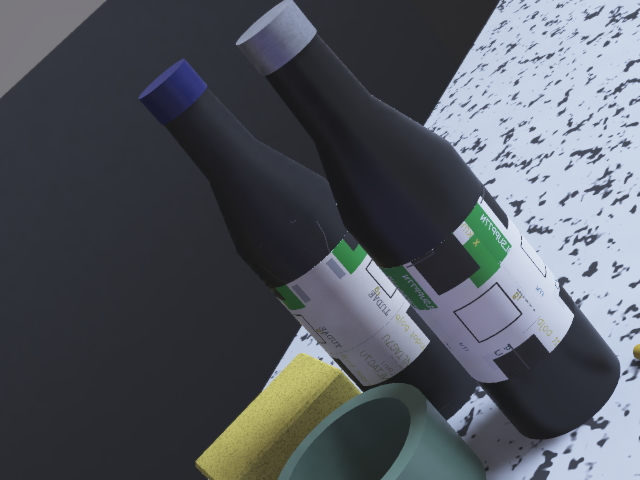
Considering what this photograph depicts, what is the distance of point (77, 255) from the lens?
100.8cm

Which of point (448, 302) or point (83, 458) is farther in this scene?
point (83, 458)

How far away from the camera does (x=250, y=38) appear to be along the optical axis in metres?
0.440

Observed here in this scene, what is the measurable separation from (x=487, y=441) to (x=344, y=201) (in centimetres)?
15.4

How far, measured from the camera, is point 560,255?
0.630 meters

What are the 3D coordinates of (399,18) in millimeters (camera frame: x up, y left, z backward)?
(298, -107, -1449)

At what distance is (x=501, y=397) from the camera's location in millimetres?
501

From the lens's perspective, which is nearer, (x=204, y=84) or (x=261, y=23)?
(x=261, y=23)

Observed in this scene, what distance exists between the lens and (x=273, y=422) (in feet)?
2.090

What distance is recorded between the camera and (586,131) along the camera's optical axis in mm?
736

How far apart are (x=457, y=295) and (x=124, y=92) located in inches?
27.63

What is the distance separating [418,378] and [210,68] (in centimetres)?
69.8

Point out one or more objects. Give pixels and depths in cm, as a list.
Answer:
- bottle (440, 237): 45.9 cm

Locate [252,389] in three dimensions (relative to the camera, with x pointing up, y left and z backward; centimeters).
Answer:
(-15.4, 6.9, -110.5)

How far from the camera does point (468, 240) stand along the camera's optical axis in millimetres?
462

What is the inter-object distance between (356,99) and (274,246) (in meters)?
0.109

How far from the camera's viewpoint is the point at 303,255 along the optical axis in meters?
0.536

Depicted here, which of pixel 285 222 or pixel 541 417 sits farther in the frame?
pixel 285 222
